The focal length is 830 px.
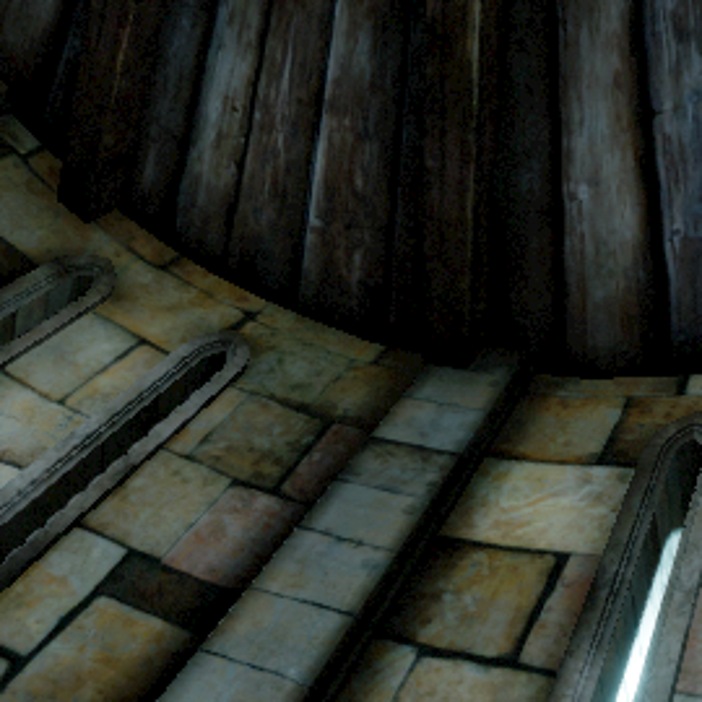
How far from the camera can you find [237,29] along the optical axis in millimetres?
4542

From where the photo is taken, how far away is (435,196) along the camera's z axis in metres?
4.13

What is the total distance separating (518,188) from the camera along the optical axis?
167 inches

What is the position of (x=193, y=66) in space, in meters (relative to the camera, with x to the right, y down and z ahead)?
(-0.83, -1.42, 4.75)

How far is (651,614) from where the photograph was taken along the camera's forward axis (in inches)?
127

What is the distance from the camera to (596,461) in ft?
12.3

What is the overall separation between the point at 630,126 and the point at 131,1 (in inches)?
95.1

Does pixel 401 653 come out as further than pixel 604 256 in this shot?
No

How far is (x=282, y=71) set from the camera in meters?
4.53

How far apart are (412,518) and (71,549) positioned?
4.73 feet

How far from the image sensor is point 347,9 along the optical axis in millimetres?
4252

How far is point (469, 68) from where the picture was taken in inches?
150

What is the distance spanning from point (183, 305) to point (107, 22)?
1430mm

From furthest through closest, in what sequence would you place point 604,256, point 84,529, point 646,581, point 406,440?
point 604,256, point 406,440, point 84,529, point 646,581

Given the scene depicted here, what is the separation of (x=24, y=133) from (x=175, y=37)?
133cm

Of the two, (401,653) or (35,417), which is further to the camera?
(35,417)

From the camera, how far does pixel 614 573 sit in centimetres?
298

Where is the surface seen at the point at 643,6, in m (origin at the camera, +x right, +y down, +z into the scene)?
(1.16, -1.31, 3.70)

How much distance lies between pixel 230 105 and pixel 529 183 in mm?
1651

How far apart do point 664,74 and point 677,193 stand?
0.49 meters

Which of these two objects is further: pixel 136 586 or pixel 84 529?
pixel 84 529

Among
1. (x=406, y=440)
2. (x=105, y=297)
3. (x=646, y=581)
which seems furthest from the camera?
(x=105, y=297)

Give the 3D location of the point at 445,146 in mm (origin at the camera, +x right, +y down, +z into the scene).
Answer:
(420, -862, 4007)
